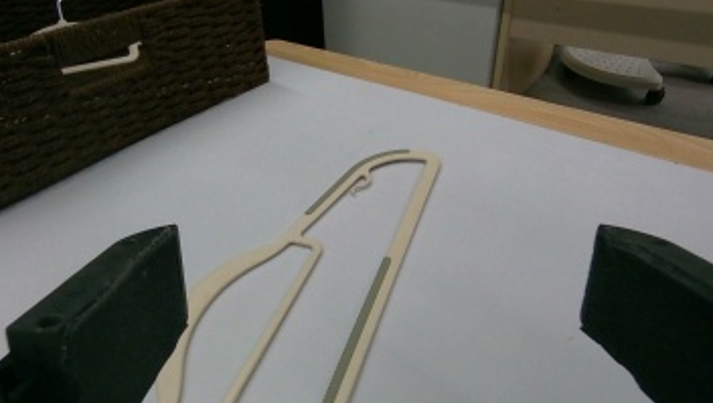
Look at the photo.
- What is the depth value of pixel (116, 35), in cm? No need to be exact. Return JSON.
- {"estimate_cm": 39}
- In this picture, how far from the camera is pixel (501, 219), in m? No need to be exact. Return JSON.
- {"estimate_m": 0.33}
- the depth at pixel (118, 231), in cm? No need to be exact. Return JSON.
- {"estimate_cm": 34}
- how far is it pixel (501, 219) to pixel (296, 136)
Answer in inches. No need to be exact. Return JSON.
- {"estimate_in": 9}
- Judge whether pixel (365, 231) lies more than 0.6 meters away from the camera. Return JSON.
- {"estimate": false}
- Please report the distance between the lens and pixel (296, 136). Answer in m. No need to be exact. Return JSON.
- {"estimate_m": 0.44}
